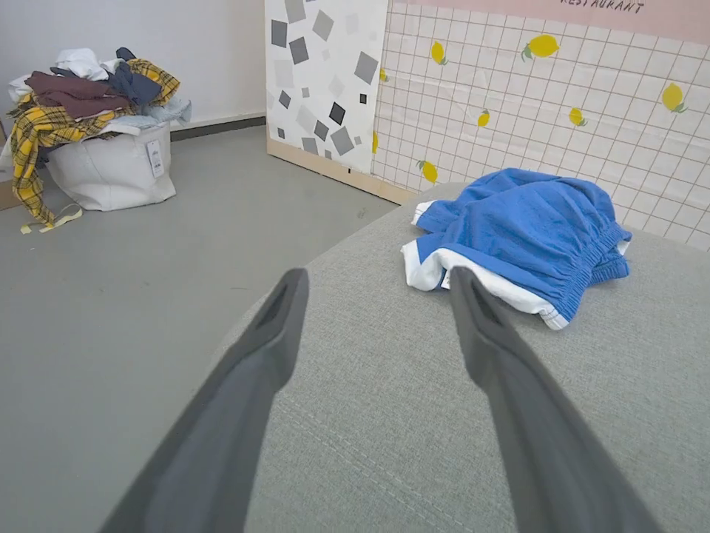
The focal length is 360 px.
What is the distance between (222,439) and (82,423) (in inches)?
29.60

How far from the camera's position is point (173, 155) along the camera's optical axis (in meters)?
1.56

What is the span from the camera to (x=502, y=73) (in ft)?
3.00

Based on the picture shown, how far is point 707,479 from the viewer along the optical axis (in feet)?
0.68

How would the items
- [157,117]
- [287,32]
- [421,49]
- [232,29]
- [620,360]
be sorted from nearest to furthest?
[620,360], [421,49], [157,117], [287,32], [232,29]

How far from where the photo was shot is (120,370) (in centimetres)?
70.4

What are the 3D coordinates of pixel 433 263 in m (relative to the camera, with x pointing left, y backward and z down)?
(-0.068, -0.309, -0.004)

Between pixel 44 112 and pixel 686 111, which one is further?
pixel 44 112

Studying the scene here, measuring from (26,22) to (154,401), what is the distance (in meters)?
1.33

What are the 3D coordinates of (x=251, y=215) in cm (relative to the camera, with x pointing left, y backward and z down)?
(34.0, -119.3, -17.3)

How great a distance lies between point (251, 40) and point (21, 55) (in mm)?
914

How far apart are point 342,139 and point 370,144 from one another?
12.6 centimetres

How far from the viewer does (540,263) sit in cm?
30.4

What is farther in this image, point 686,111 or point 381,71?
point 381,71

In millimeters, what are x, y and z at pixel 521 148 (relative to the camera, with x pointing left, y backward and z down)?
(-461, -969, -328)

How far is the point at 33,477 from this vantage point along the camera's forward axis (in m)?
0.55

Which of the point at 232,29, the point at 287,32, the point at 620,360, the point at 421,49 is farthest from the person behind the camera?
the point at 232,29

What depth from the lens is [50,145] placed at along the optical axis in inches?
37.14

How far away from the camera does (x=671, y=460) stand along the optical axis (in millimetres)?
216

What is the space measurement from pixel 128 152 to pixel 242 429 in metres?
1.22

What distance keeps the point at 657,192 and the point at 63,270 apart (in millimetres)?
1497

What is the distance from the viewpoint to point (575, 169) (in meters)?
0.91

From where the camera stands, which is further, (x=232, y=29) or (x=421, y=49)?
(x=232, y=29)
